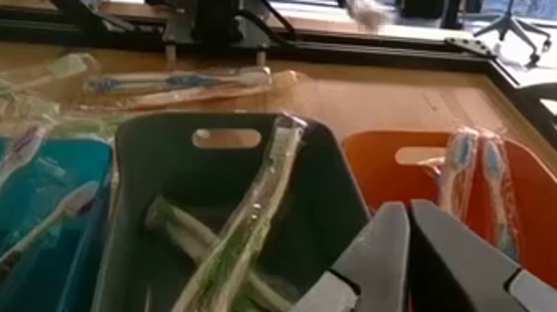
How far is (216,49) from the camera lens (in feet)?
2.228

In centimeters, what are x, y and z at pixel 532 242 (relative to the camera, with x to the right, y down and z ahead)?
(17.6, 6.0, 36.0)

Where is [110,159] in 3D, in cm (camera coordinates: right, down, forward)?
(-10.5, 0.1, 37.0)

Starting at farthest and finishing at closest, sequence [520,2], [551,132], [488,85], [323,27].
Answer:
1. [520,2]
2. [323,27]
3. [488,85]
4. [551,132]

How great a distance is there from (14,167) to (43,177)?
0.020 m

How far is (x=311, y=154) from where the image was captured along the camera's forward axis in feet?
1.258

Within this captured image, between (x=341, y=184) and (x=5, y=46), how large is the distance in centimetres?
48.7

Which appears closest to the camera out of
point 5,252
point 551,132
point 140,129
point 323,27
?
point 5,252

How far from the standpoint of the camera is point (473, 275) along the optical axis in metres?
0.071

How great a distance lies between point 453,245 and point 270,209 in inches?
10.27

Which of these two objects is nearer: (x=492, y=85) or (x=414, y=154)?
(x=414, y=154)

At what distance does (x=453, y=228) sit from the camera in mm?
87

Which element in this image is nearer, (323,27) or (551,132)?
(551,132)

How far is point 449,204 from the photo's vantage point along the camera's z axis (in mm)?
356

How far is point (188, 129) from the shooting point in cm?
39.7

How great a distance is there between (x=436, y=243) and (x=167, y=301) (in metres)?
0.282

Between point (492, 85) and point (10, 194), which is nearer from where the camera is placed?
point (10, 194)

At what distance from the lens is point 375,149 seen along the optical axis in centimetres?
39.4

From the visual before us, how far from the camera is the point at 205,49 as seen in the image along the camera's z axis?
678mm

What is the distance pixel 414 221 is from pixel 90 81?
0.542 m

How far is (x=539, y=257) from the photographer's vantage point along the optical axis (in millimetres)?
351

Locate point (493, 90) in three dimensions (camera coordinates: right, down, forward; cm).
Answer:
(28.2, -8.6, 68.2)

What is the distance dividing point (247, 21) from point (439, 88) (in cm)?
26.1
